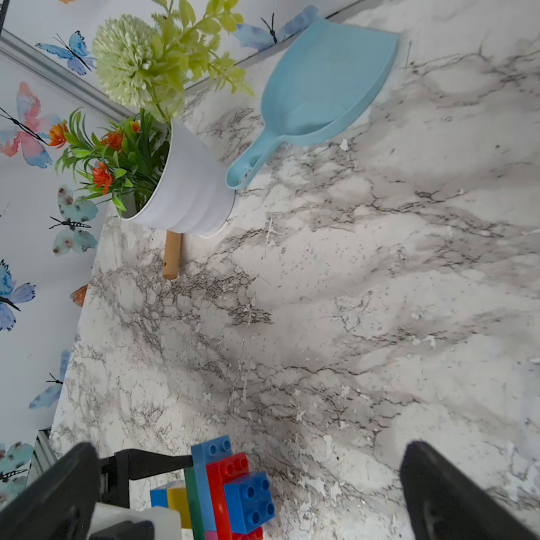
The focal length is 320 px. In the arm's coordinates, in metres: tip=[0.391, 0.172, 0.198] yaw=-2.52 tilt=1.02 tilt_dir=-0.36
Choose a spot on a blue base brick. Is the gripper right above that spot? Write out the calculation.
Blue base brick: pixel (247, 491)
Where the gripper would land: (420, 426)
Offset right in the image ≈ -0.110 m
Offset up in the image ≈ -0.047 m
Image right, in the arm's axes = (cos(yaw), sin(yaw)) = (cos(-2.52), sin(-2.52)) = (-0.813, -0.582)
Image up, in the arm's axes = (-sin(yaw), cos(yaw)) = (0.582, -0.813)
Move = offset right × image right + offset up × image up = -0.110 × (-0.813, -0.582) + (-0.047) × (0.582, -0.813) = (0.062, 0.102) m
Target = tip + move = (0.391, 0.172) + (0.062, 0.102) = (0.453, 0.274) m
Distance to move = √(0.062² + 0.102²) = 0.119 m
Lined up (within 0.02 m)? 0.119 ≥ 0.02, so no
